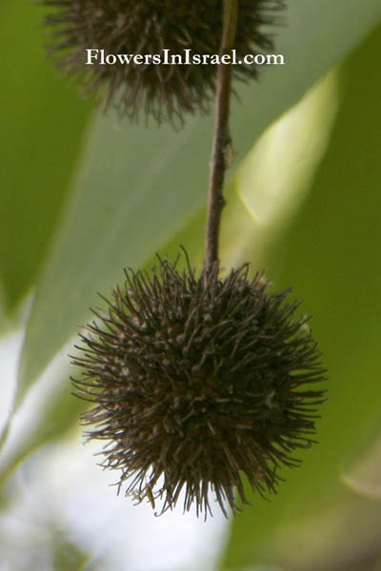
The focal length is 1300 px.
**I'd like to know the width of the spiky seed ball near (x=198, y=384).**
Approx. 26 mm

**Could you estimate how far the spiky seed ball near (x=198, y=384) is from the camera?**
Approx. 133 mm

